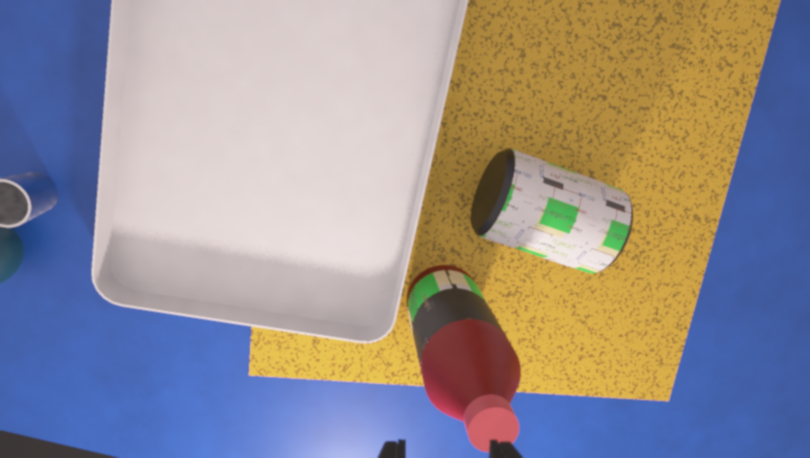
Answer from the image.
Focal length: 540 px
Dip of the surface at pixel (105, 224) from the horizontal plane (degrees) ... 90
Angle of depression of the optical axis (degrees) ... 74
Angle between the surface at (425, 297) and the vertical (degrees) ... 0
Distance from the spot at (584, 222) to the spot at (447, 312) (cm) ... 12.4
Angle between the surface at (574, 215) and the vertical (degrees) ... 77
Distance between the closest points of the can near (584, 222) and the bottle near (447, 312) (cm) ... 4.1
